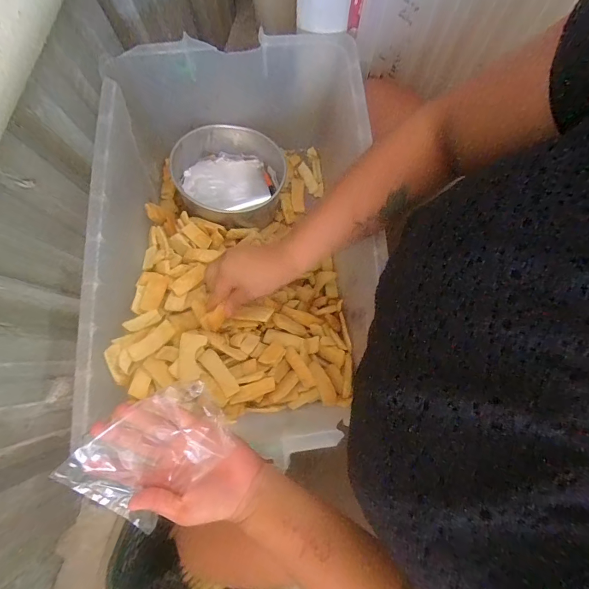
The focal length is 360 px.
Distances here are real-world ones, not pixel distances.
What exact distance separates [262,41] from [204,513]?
51.1 cm

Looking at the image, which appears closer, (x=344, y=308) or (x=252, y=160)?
(x=344, y=308)

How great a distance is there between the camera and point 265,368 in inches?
18.07

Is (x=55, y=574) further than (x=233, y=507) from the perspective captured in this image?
Yes

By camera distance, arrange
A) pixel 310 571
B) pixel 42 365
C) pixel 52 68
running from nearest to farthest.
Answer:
pixel 310 571, pixel 52 68, pixel 42 365

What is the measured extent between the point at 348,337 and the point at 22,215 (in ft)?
1.350

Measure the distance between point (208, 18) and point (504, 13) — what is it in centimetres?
57.1

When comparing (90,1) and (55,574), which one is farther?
(55,574)

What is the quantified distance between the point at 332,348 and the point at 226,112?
1.255 feet

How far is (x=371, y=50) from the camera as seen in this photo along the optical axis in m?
0.469

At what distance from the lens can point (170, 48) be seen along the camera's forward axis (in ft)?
1.397

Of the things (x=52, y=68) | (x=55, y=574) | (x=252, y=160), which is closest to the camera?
(x=52, y=68)

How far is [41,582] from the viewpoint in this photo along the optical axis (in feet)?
2.062

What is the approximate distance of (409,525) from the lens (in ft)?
0.805

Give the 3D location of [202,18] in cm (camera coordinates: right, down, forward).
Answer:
(-18.5, -55.1, 71.7)

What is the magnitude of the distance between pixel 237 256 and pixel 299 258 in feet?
0.224

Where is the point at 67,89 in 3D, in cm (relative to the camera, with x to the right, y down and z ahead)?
(-27.1, -24.4, 42.7)

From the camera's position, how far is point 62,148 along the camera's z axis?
1.492 feet

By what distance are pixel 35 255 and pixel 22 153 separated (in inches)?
4.65

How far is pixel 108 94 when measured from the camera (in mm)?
410

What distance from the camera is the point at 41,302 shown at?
0.492 m

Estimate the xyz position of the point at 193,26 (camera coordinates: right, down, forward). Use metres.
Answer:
(-0.194, -0.514, 0.689)

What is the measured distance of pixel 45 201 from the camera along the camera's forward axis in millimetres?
434
